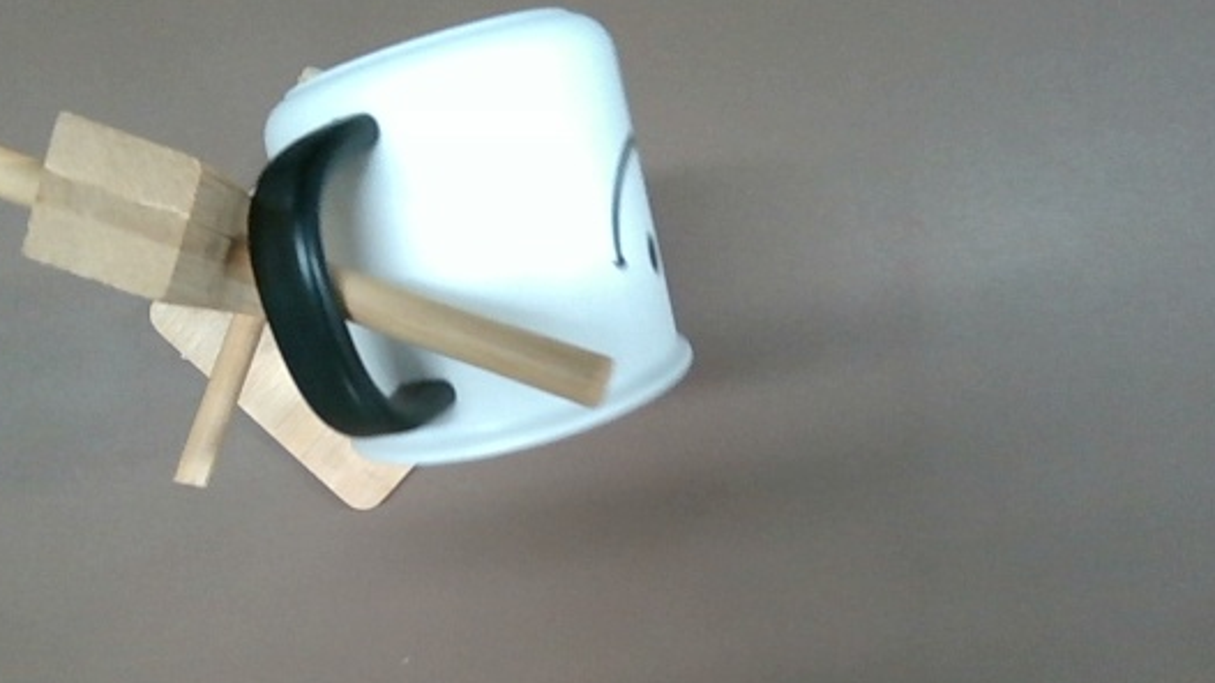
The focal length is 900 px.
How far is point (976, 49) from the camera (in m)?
0.472
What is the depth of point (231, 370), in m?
0.264
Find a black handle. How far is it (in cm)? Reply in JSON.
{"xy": [293, 287], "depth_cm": 16.2}
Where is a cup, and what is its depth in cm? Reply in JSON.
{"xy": [459, 167], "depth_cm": 18.2}
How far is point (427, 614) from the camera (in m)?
0.506
